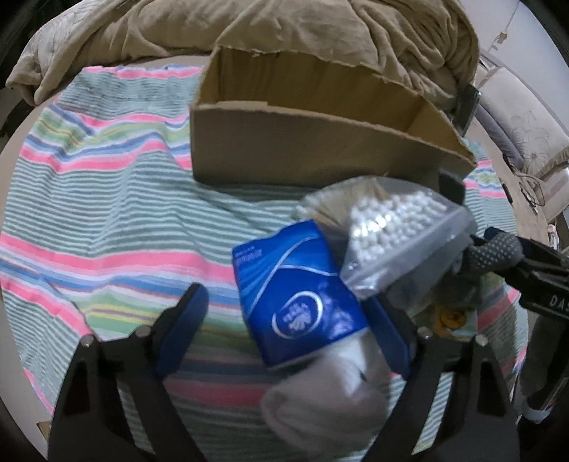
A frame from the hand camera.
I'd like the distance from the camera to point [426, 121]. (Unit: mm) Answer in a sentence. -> Measured from the camera, point [426, 121] is 208 millimeters away.
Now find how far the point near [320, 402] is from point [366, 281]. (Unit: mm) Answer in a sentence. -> The distance from point [366, 281] to the point near [320, 402] is 53 millimeters.
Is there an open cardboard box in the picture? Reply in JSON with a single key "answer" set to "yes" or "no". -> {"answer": "yes"}
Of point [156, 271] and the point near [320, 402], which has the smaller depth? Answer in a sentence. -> Of the two, point [156, 271] and the point near [320, 402], the one nearest the camera is the point near [320, 402].
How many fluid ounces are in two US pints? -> 32 fluid ounces
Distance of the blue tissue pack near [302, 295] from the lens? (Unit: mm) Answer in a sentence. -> In this image, the depth of the blue tissue pack near [302, 295] is roughly 102 millimeters.
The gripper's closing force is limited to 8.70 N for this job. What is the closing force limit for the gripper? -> 8.70 N
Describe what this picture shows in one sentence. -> A dark gripper reaches toward a blue packet with white markings, lying among crumpled pale items on a striped cloth in front of an open cardboard box.
